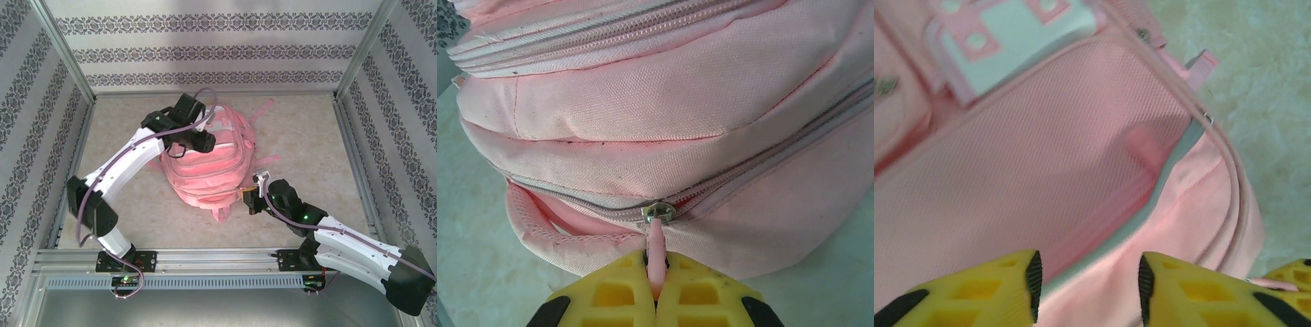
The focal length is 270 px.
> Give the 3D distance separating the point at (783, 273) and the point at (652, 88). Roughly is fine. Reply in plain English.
Around 148 millimetres, point to point.
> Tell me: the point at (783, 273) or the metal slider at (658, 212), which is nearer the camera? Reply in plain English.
The metal slider at (658, 212) is in front.
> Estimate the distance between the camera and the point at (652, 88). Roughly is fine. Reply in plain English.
Looks like 112 millimetres.
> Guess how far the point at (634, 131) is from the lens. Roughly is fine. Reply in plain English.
Around 117 millimetres.
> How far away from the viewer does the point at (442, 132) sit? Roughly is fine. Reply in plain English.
Roughly 459 millimetres.
